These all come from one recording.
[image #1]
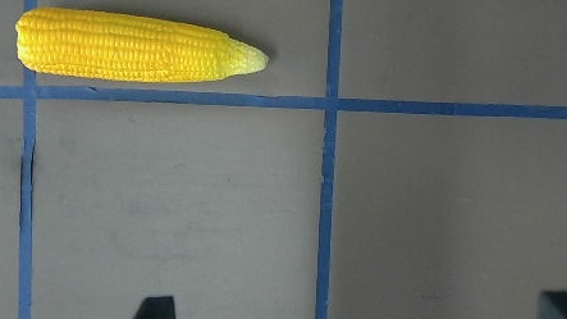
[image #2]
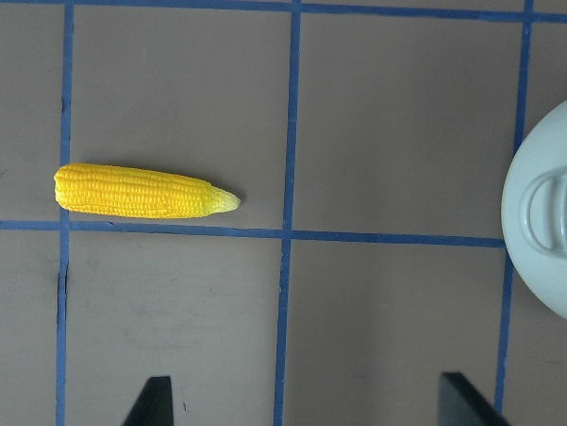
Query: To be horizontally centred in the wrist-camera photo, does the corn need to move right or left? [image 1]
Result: right
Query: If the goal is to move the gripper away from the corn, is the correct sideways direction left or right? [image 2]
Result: right
